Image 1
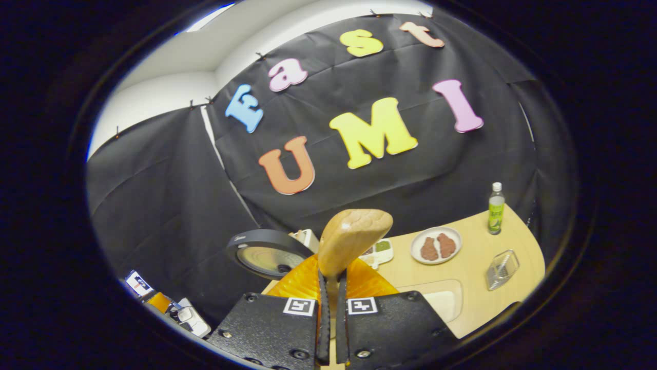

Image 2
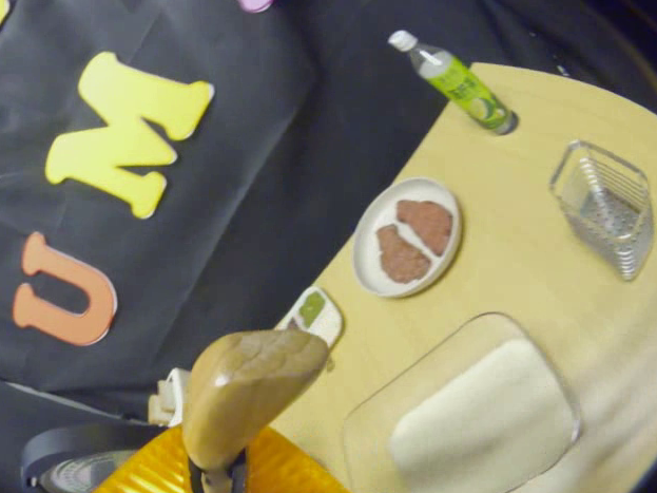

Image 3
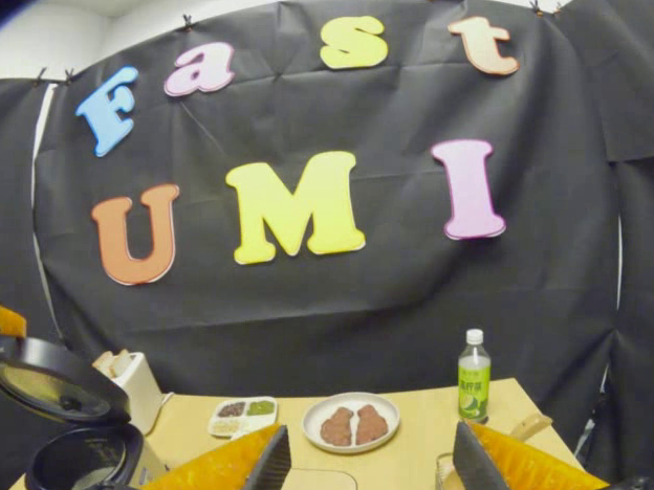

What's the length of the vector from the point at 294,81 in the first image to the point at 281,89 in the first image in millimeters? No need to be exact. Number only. 92
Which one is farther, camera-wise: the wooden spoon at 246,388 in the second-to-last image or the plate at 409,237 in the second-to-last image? plate
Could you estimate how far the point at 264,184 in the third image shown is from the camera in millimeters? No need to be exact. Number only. 897
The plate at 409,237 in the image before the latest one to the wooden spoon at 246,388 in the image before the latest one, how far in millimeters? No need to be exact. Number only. 507
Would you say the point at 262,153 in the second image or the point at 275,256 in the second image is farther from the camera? point at 275,256 in the second image
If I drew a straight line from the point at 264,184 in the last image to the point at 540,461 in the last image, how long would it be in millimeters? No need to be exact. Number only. 900
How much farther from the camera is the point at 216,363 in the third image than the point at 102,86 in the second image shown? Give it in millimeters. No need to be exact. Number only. 368
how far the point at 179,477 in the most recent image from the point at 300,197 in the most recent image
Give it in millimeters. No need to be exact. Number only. 846
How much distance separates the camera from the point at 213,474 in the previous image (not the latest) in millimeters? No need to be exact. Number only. 86
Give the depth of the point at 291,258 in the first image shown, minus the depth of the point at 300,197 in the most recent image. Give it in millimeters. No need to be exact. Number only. -534
